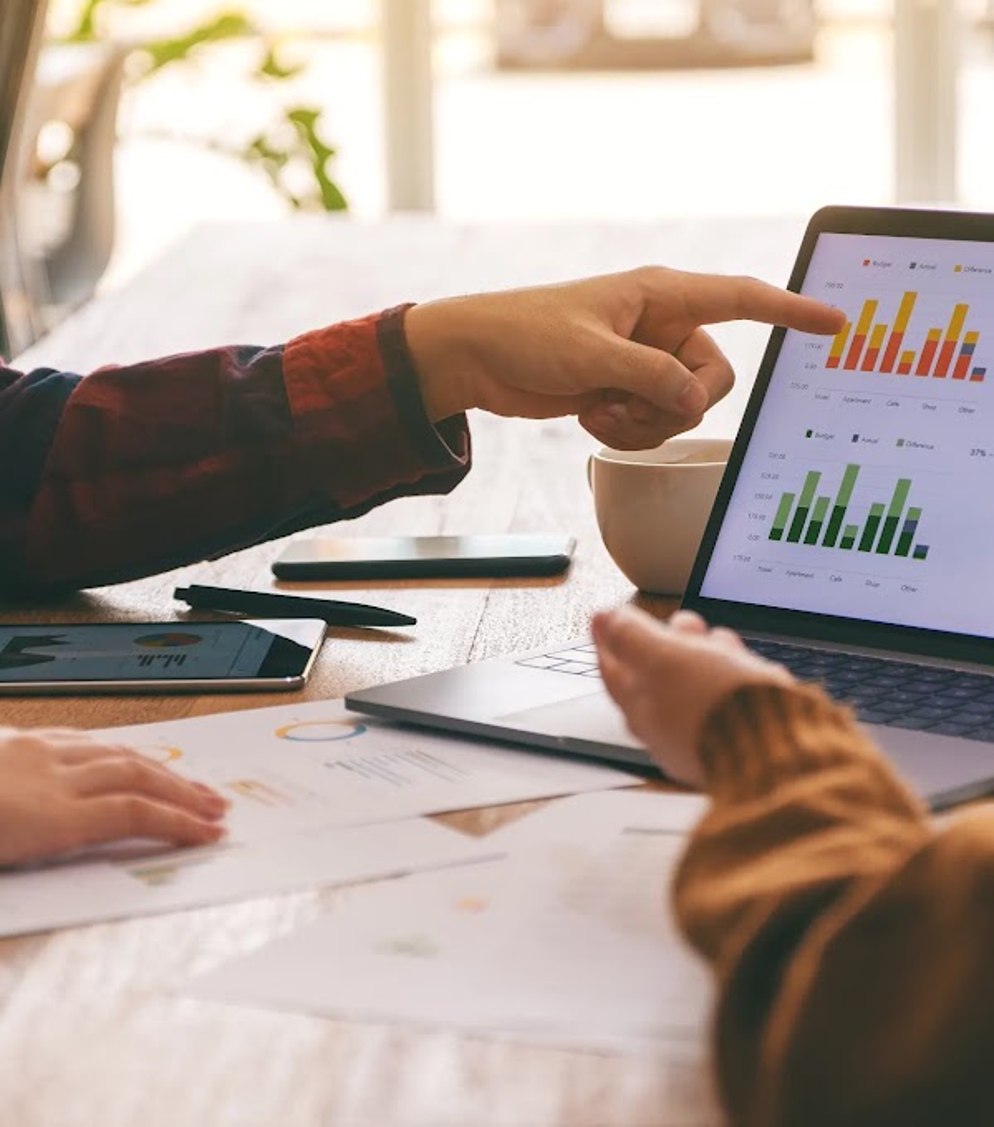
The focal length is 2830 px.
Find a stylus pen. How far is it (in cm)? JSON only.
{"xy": [290, 607], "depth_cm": 136.2}
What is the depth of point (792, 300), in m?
1.259
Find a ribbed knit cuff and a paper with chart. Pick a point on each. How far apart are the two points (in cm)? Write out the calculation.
Ribbed knit cuff: at (784, 743), depth ≈ 93.2 cm
Paper with chart: at (348, 766), depth ≈ 111.9 cm
Gap in the image plane ≈ 15.5 cm
Depth gap = 111.9 − 93.2 = 18.7 cm
Total distance = √(gap in the image plane² + depth gap²) = √(15.5² + 18.7²) = 24.3 cm
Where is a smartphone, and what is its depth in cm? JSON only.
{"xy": [426, 556], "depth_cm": 146.1}
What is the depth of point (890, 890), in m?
0.862
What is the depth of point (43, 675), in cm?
124.7
